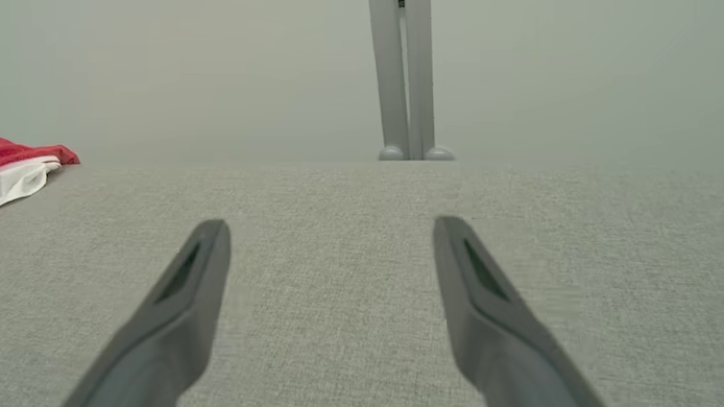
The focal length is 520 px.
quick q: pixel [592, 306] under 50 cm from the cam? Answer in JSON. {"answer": true}
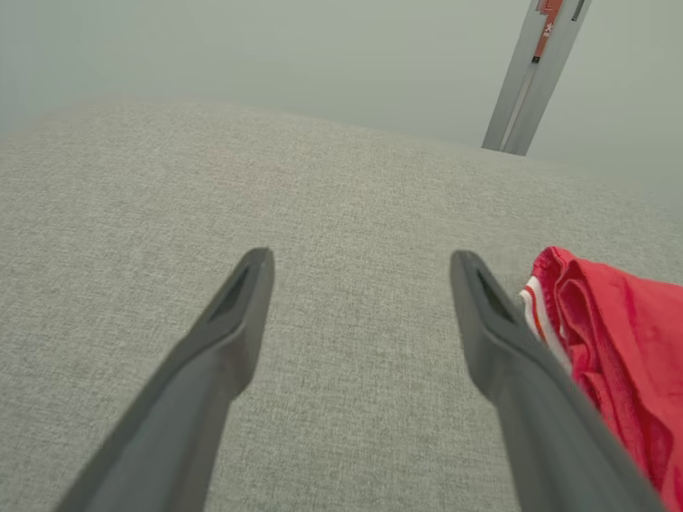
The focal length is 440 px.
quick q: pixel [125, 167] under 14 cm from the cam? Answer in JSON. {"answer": false}
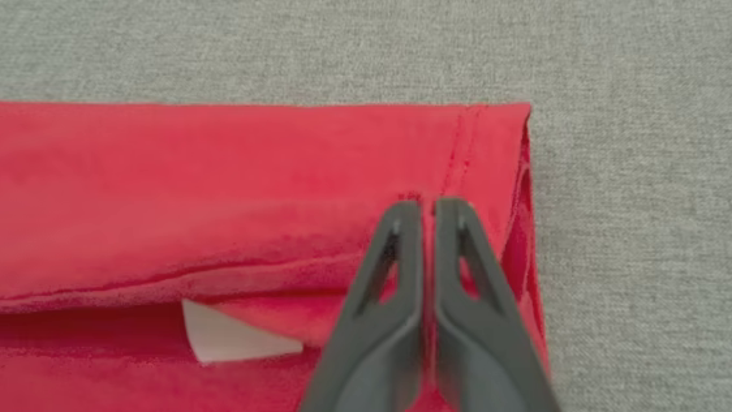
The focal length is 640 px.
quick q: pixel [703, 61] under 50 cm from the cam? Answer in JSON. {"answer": true}
